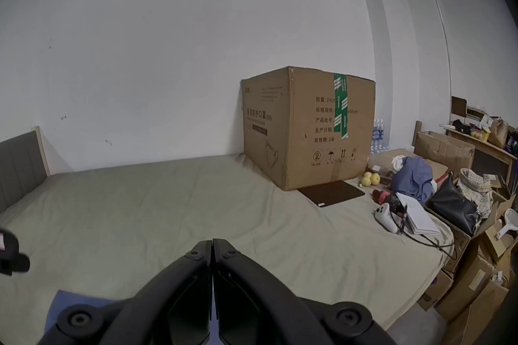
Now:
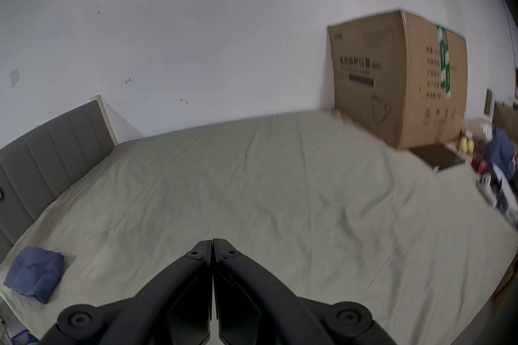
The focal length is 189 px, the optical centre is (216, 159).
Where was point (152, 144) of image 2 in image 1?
[77, 179]
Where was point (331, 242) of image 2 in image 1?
hidden
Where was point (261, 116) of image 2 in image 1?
[174, 160]
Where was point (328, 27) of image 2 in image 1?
[242, 81]
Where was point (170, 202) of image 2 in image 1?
[78, 228]
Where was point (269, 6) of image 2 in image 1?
[190, 61]
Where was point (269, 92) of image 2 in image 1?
[182, 138]
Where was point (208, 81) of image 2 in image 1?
[130, 126]
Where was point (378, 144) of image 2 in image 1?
[266, 186]
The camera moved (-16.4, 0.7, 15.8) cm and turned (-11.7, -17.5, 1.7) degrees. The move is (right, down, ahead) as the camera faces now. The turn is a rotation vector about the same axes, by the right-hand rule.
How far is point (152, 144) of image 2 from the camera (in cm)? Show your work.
Match in image 1: (77, 179)
Lens distortion: too large to triangulate
Estimated depth ≈ 103.9 cm
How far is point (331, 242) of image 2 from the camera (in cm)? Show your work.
Match in image 1: hidden, so can't triangulate
Estimated depth ≈ 31.1 cm
